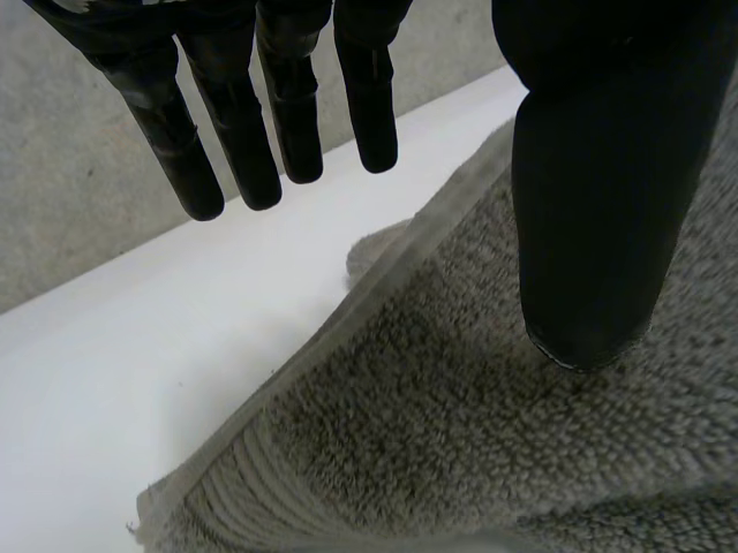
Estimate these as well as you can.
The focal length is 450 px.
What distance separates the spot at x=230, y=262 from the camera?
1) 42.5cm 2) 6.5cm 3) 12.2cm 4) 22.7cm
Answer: 1
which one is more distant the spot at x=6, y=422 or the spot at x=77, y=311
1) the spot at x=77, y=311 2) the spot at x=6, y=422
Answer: 1
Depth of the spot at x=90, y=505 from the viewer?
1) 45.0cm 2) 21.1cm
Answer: 2
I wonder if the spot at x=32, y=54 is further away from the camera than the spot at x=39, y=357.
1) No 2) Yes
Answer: 2
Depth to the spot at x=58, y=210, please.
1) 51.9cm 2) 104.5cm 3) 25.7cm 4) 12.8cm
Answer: 1
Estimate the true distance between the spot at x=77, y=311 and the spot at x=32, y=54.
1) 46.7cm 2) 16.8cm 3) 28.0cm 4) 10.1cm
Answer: 3
